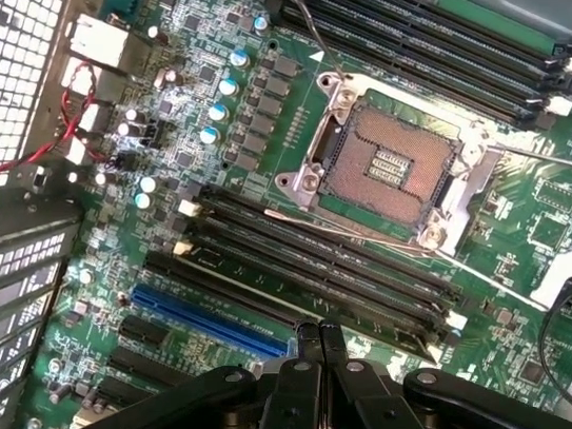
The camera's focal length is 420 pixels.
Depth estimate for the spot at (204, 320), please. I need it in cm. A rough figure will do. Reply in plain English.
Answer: The spot at (204, 320) appears at a camera distance of 22 centimeters.
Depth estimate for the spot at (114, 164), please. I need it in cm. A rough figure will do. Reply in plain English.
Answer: The spot at (114, 164) appears at a camera distance of 20 centimeters.
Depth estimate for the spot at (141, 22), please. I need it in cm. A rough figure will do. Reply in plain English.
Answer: The spot at (141, 22) appears at a camera distance of 21 centimeters.
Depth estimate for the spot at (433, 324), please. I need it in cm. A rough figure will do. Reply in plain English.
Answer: The spot at (433, 324) appears at a camera distance of 21 centimeters.
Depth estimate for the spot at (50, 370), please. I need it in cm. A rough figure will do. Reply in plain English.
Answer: The spot at (50, 370) appears at a camera distance of 24 centimeters.
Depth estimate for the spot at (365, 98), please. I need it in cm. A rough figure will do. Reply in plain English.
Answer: The spot at (365, 98) appears at a camera distance of 21 centimeters.
